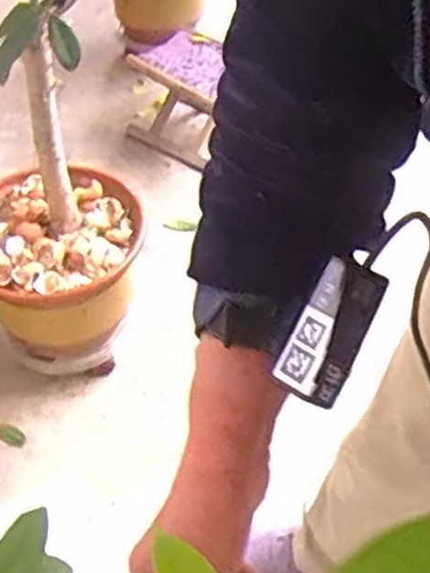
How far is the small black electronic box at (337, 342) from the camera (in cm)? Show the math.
Edge pixels: (359, 264), (298, 397)
Real size ≈ 7.0 cm
Size in the image = sqrt((359 - 298)^2 + (397 - 264)^2) = 146 px
Focal length ≈ 710 px
Depth = focal length * real size / size in the image = 710 * 7.0 / 146 = 34.0 cm
